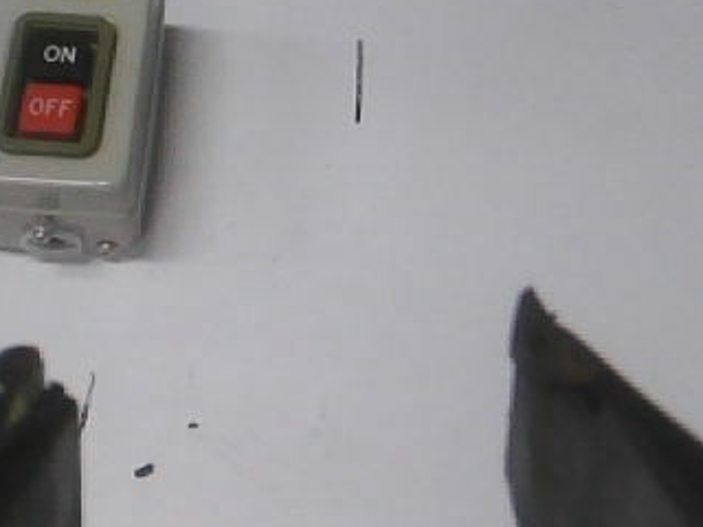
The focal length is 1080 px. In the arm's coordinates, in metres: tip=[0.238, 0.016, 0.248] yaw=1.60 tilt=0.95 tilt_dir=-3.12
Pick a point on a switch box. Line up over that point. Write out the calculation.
Switch box: at (56, 141)
Where the gripper would land: below the picture
Gap right in the picture ≈ -0.068 m
Gap up in the picture ≈ 0.142 m
Picture right, in the arm's axes = (cos(yaw), sin(yaw)) = (cos(1.60), sin(1.60)) = (-0.029, 1.000)
Picture up, in the arm's axes = (-sin(yaw), cos(yaw)) = (-1.000, -0.029)
Move = gap right * picture right + gap up * picture up = -0.068 * (-0.029, 1.000) + 0.142 * (-1.000, -0.029) = (-0.140, -0.072) m
Goal = tip + move = (0.238, 0.016) + (-0.140, -0.072) = (0.098, -0.056) m
Length of the move = sqrt((-0.140)^2 + (-0.072)^2) = 0.157 m
Lined up before the move (within 0.02 m)? 0.157 >= 0.02, so no
